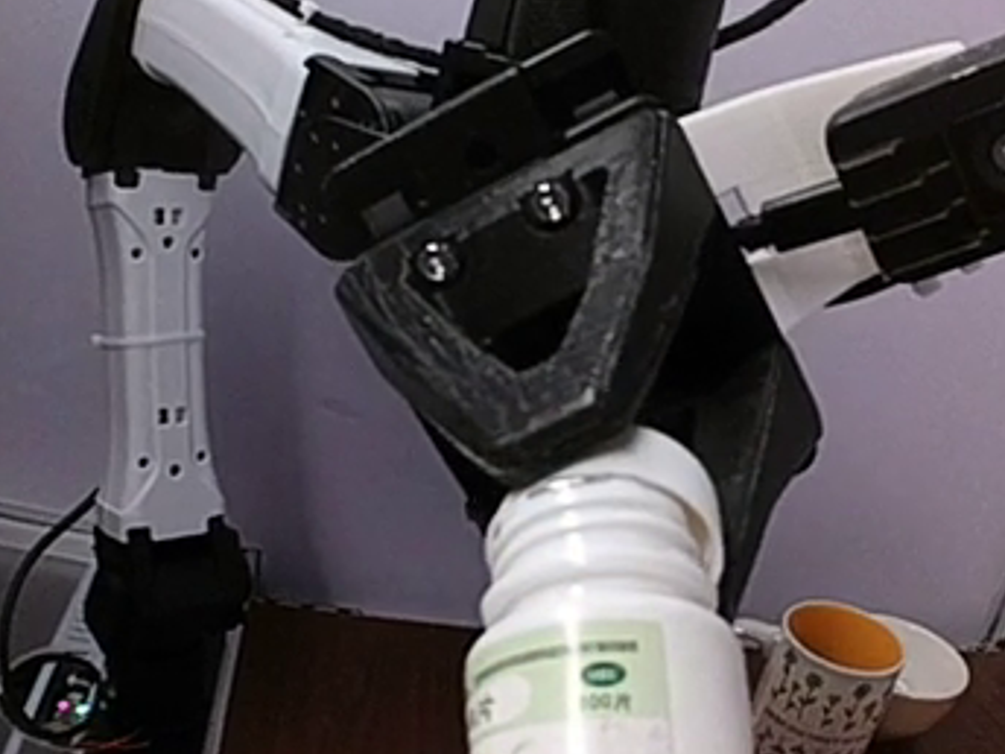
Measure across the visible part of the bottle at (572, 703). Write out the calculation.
Real size: about 2.7 cm
Endpoints: (469, 711), (746, 690)
Size in pixels = sqrt((746 - 469)^2 + (711 - 690)^2) = 278 px
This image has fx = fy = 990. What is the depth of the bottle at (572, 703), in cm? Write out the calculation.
Depth = focal length * real size / size in pixels = 990 * 2.7 / 278 = 9.6 cm
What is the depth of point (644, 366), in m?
0.120
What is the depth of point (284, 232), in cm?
69.3
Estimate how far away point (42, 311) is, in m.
0.662
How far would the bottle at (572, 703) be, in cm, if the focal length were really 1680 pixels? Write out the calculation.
Depth = focal length * real size / size in pixels = 1680 * 2.7 / 278 = 16.3 cm
